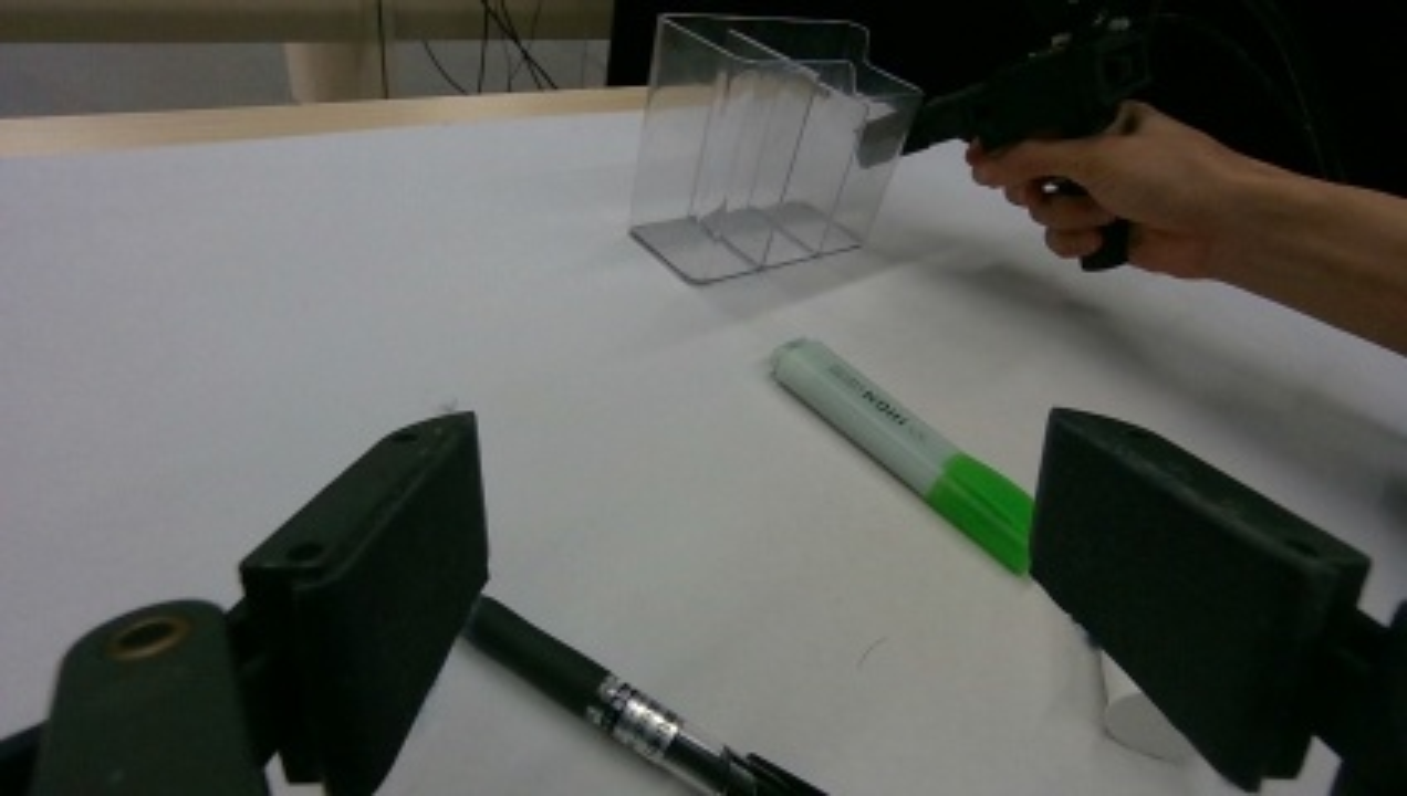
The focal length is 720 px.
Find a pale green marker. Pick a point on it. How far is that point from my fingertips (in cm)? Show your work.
Where the fingertips would meet: at (764, 446), depth ≈ 11.4 cm
Pale green marker: at (980, 502), depth ≈ 23.8 cm
Ahead = object depth - fingertip depth = 23.8 - 11.4 = 12.4 cm
Right of the fingertips ≈ 8.2 cm
Down from the fingertips ≈ 2.7 cm
Straight-line distance = √(ahead² + right² + down²) = √(12.4² + 8.2² + 2.7²) = 15.1 cm
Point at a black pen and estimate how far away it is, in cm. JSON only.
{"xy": [539, 658], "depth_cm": 17.1}
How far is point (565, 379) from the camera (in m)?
0.265
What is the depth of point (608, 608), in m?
0.194
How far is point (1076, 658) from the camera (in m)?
0.213
